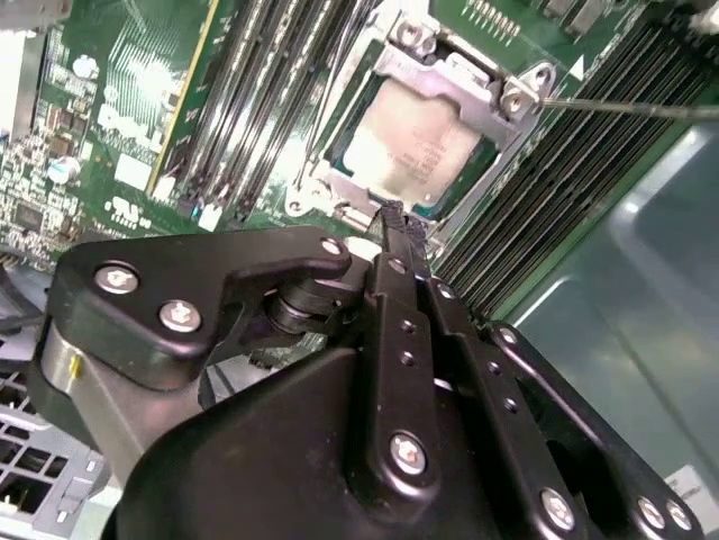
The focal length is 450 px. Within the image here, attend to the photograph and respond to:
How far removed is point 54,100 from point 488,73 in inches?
6.53

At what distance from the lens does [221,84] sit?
0.16 metres

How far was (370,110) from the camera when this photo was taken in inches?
6.43

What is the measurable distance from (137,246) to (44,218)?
0.16 m

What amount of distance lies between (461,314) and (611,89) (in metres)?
0.11

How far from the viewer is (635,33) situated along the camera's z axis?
0.15m

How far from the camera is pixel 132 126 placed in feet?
0.58

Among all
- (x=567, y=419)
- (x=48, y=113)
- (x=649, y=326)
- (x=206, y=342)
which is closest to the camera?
(x=206, y=342)

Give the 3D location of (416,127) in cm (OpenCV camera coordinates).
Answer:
(2.2, -5.2, 16.7)

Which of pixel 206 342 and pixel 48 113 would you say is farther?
pixel 48 113

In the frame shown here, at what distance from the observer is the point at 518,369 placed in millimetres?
109

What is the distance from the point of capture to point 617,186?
0.609 feet

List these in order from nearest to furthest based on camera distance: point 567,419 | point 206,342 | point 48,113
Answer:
point 206,342
point 567,419
point 48,113

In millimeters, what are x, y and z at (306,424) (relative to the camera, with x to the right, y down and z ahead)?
(-8, 24, 68)

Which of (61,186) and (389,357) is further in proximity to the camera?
(61,186)

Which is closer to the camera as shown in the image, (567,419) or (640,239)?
(567,419)

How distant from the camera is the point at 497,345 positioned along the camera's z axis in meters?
0.11

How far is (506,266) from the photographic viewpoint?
0.21 m

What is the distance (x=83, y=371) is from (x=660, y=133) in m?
0.20

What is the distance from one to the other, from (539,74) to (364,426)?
0.15m

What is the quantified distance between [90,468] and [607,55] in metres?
0.29

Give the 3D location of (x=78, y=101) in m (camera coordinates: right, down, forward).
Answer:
(-0.109, -0.064, 0.171)

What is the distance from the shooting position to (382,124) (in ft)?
0.55
